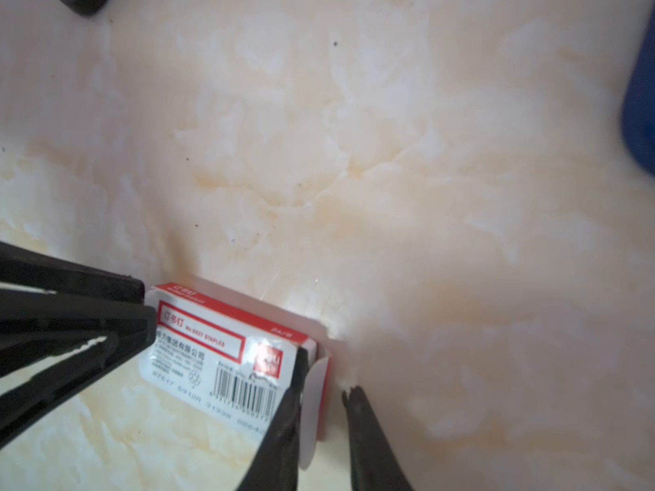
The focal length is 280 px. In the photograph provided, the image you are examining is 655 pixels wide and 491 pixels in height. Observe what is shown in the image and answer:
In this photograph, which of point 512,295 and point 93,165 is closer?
point 512,295

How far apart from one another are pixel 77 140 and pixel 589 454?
228mm

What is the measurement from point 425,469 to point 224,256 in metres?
0.100

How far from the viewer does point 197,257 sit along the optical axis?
11.5 cm

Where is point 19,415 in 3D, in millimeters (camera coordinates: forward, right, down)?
(78, -90, 46)

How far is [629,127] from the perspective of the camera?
67 millimetres

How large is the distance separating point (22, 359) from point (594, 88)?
18.5cm

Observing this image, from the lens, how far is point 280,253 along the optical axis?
103mm

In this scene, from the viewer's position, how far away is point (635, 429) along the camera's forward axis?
0.074 metres

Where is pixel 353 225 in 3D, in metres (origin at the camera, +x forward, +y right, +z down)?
(0.094, 0.009, -0.006)

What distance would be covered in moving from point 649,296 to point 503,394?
0.043 m

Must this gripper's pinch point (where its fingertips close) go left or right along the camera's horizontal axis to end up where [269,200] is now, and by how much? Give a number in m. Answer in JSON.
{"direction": "left", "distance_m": 0.019}

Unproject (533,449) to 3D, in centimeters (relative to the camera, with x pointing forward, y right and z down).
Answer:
(8.1, 6.0, 5.6)

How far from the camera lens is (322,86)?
0.311 feet

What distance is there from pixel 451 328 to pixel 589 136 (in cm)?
6.1

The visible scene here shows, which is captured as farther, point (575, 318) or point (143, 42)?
point (143, 42)

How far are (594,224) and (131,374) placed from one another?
185 mm

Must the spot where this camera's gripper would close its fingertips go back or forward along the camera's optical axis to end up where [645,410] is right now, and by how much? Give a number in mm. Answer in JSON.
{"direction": "back", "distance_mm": 21}

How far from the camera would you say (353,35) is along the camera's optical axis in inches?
3.58

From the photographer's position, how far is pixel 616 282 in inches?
2.89

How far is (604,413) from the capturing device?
0.075 metres

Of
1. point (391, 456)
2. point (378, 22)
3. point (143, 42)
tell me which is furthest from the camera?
point (143, 42)

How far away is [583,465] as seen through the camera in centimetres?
7.7

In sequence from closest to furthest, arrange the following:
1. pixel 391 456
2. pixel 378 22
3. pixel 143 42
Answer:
pixel 391 456 → pixel 378 22 → pixel 143 42

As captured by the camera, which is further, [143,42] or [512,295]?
[143,42]

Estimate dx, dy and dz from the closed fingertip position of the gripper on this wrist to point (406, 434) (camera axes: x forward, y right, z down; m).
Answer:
(-0.002, 0.029, 0.008)

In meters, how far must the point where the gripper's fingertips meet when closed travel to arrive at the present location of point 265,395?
0.019
